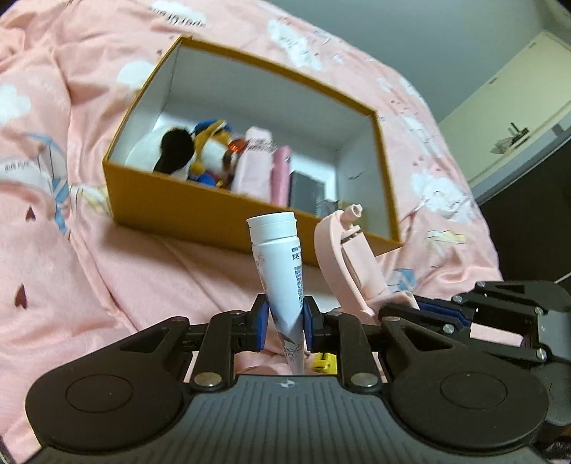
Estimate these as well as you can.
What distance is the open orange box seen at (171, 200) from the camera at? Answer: 19.0 cm
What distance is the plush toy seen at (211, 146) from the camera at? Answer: 24.5 cm
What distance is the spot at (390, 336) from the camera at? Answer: 7.8 cm
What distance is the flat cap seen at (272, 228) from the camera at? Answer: 11.3 cm
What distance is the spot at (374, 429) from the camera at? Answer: 4.3 cm
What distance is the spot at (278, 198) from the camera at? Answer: 25.7 cm
